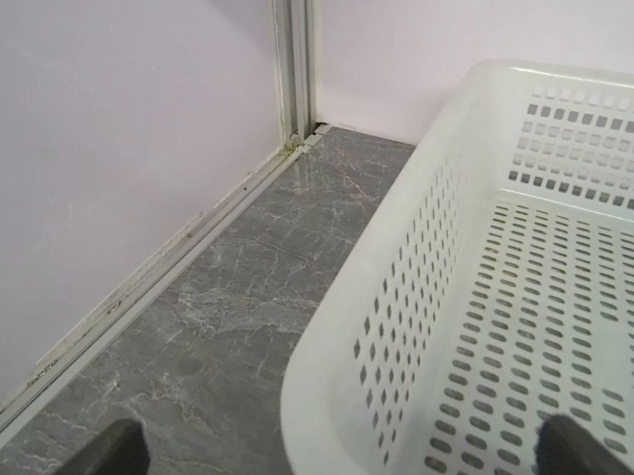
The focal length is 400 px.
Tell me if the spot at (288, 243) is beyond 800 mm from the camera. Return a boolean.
False
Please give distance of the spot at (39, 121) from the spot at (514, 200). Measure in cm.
36.3 cm or so.
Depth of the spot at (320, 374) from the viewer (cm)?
The spot at (320, 374) sits about 12.9 cm away.
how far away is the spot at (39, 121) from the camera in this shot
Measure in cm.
The spot at (39, 121) sits about 25.3 cm away.
